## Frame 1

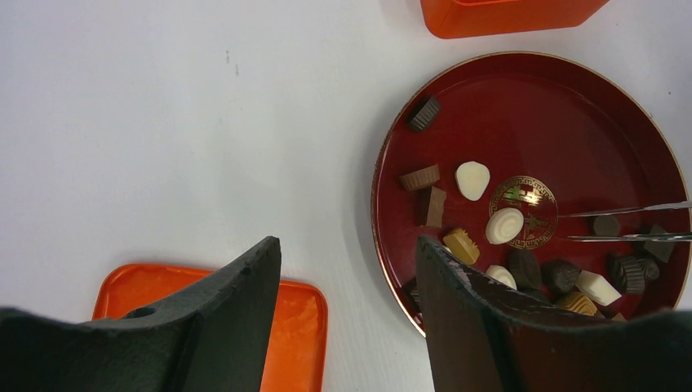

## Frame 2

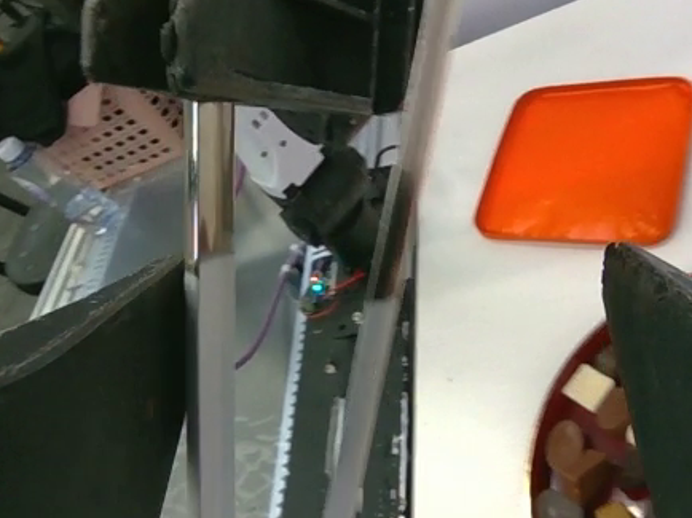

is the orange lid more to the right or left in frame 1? Left.
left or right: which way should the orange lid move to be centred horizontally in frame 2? Left.
